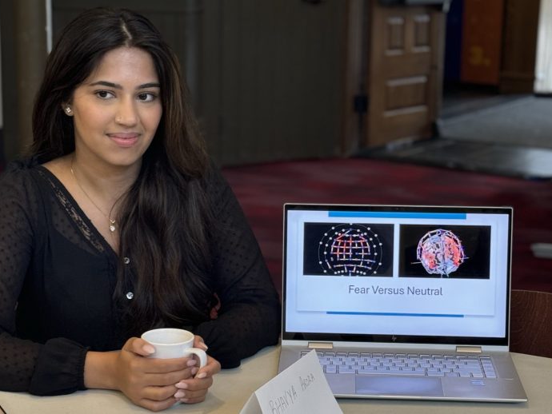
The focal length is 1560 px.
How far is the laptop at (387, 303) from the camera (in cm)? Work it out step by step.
Endpoints: (282, 303), (510, 303)
Actual span ≈ 34.3 cm
Span in the image = 510 − 282 = 228 px
Depth = focal length × actual span ÷ span in the image = 1560 × 34.3 ÷ 228 = 234.7 cm
